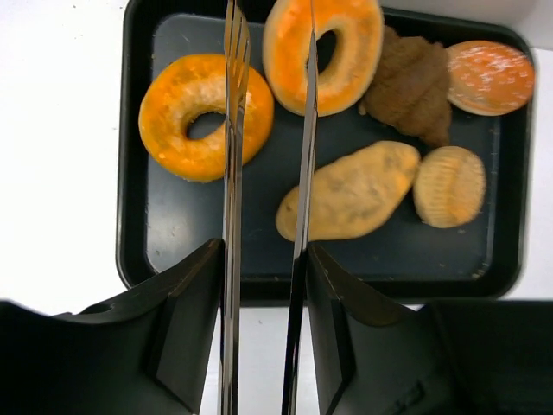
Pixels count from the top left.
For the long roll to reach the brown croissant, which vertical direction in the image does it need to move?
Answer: up
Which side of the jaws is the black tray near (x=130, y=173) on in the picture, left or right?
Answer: left
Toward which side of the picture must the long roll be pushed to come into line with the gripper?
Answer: left
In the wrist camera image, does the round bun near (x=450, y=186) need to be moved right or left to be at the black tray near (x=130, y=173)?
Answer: left
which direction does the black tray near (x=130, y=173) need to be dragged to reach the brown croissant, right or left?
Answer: right
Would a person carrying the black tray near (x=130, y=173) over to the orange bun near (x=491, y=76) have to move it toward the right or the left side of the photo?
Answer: right
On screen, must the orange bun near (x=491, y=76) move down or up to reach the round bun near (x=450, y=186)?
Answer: down
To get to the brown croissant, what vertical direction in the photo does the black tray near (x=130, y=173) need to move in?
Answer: up
